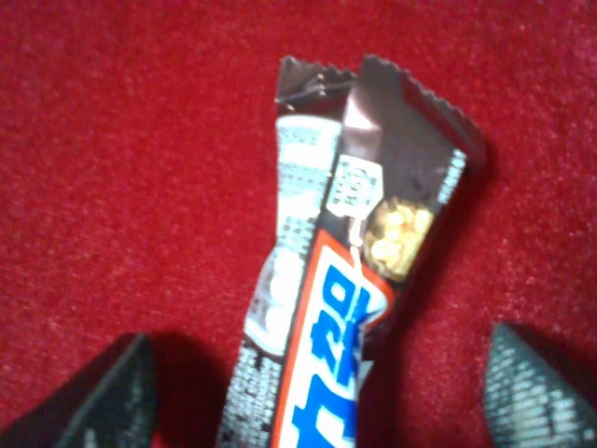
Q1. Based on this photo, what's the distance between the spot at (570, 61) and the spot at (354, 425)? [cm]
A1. about 8.3 cm

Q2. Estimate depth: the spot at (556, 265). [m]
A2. about 0.120 m

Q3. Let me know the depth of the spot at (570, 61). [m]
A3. about 0.116 m

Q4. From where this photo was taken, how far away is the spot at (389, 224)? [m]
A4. about 0.094 m

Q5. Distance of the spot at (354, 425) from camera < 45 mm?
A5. no

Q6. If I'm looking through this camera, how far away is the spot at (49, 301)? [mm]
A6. about 126 mm

